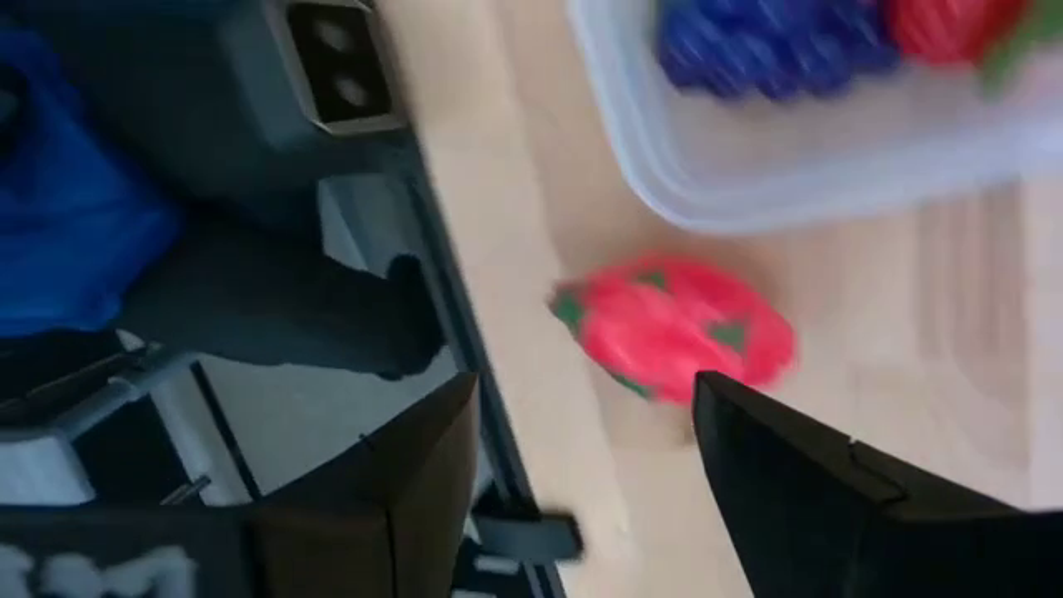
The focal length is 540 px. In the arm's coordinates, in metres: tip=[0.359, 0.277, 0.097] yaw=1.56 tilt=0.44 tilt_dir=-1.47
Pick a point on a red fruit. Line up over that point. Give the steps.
Red fruit: at (947, 30)
Spot straight below the gripper: (654, 296)
Offset right in the picture ≈ 0.054 m
Offset up in the picture ≈ 0.069 m
Picture right, in the arm's axes = (cos(yaw), sin(yaw)) = (cos(1.56), sin(1.56)) = (0.011, 1.000)
Picture up, in the arm's axes = (-sin(yaw), cos(yaw)) = (-1.000, 0.011)
Move = offset right × picture right + offset up × picture up = 0.054 × (0.011, 1.000) + 0.069 × (-1.000, 0.011) = (-0.068, 0.055) m
Goal = tip + move = (0.359, 0.277) + (-0.068, 0.055) = (0.291, 0.332) m
Distance to move = √((-0.068)² + 0.055²) = 0.087 m
Lined up already (within 0.02 m)? 0.087 ≥ 0.02, so no
